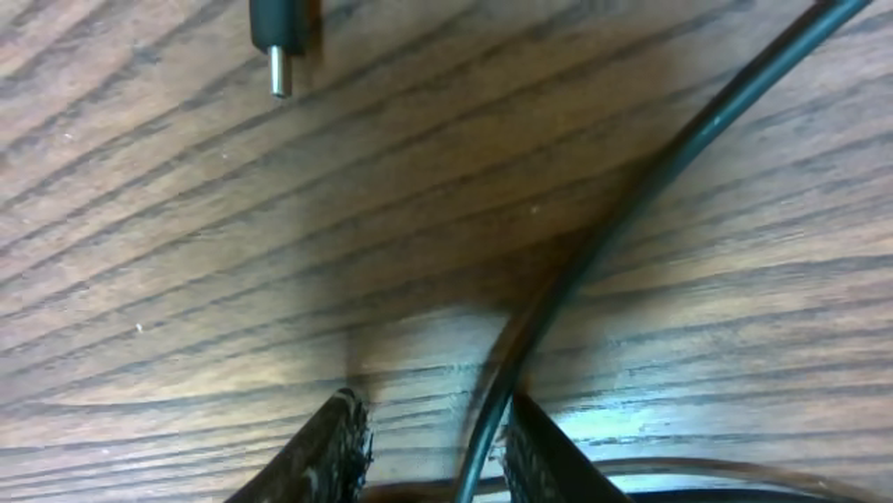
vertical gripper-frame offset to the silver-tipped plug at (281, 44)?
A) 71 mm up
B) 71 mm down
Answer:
A
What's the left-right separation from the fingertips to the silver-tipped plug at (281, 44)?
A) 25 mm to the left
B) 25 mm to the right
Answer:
A
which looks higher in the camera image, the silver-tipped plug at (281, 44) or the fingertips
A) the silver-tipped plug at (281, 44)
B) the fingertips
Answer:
A
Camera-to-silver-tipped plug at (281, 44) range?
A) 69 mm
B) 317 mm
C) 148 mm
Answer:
A
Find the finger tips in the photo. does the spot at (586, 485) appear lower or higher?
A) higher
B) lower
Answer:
B
